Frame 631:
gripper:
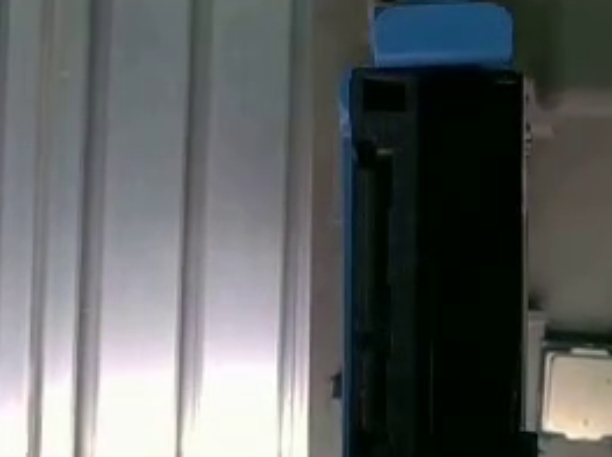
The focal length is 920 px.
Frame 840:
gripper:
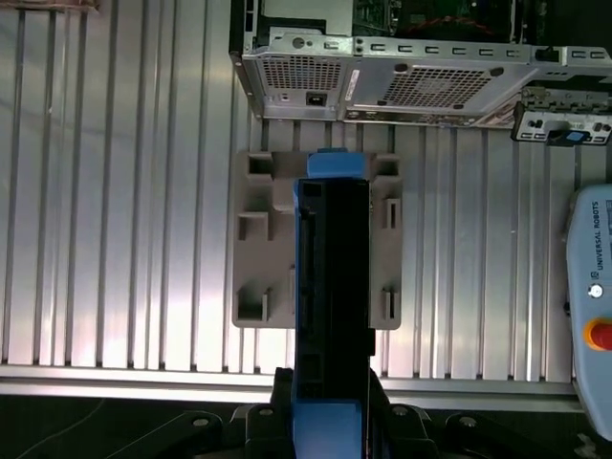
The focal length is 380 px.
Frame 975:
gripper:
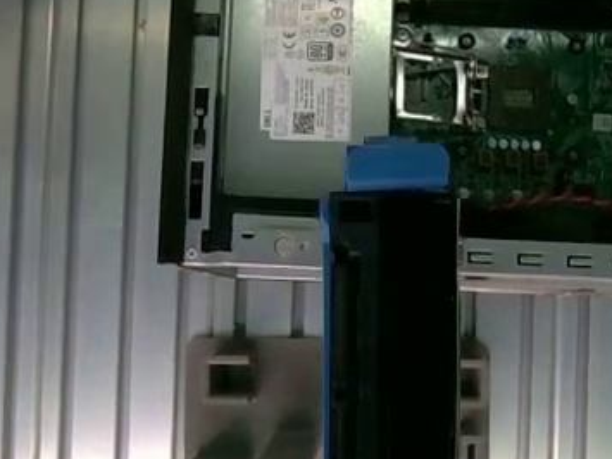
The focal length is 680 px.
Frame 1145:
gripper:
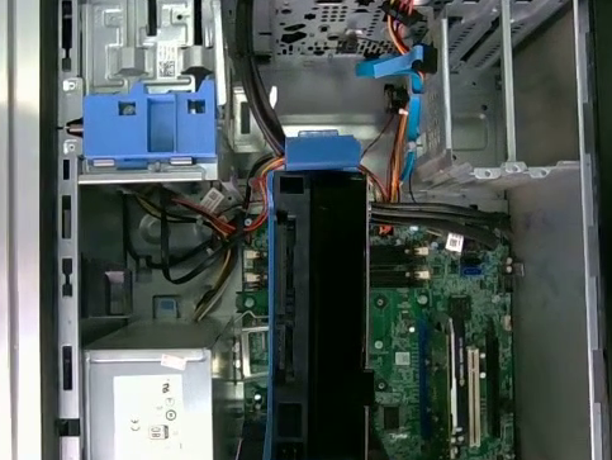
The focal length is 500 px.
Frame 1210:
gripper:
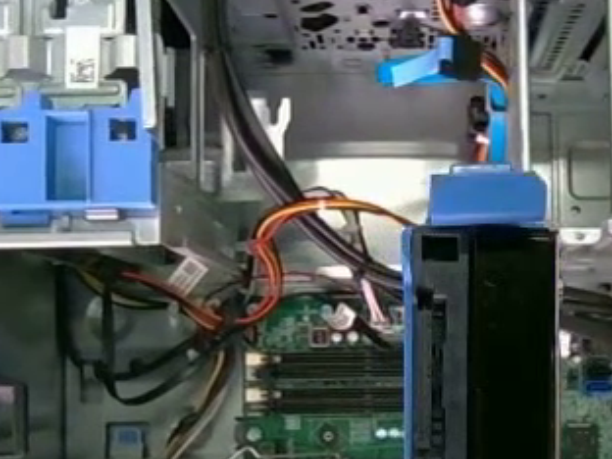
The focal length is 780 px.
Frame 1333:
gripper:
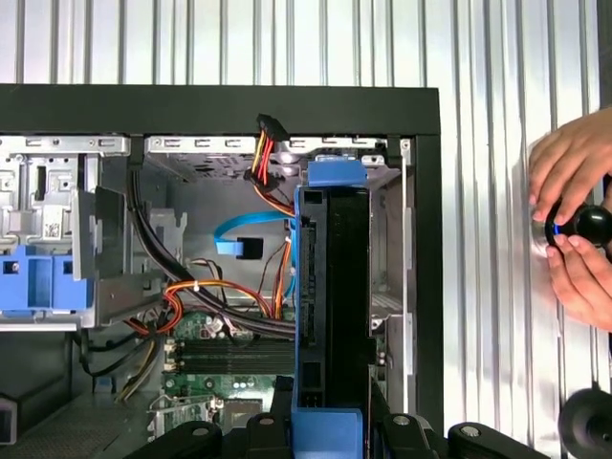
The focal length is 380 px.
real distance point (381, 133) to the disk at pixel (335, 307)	181 millimeters
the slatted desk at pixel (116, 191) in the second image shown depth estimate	474 millimeters
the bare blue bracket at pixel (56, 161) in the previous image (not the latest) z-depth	331 millimeters
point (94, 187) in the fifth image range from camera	323 millimeters
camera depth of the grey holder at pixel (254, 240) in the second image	463 millimeters
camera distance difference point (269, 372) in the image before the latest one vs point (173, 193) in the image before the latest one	101 millimeters
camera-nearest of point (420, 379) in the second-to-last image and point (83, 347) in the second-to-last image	point (420, 379) in the second-to-last image
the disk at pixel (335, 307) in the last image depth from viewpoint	123 millimeters
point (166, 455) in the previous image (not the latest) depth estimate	442 millimeters
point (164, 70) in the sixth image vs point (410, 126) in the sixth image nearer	point (410, 126) in the sixth image
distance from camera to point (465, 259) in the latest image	447 millimeters
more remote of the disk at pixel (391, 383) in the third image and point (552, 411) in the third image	point (552, 411) in the third image
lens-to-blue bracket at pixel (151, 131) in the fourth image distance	307 millimeters
